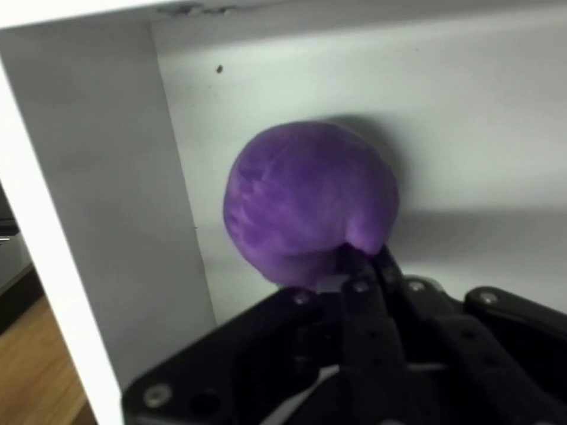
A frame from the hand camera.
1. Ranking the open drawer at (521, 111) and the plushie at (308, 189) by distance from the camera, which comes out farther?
open drawer
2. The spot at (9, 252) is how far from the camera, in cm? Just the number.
30.1
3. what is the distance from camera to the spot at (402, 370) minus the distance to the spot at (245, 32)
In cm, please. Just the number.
-9.6
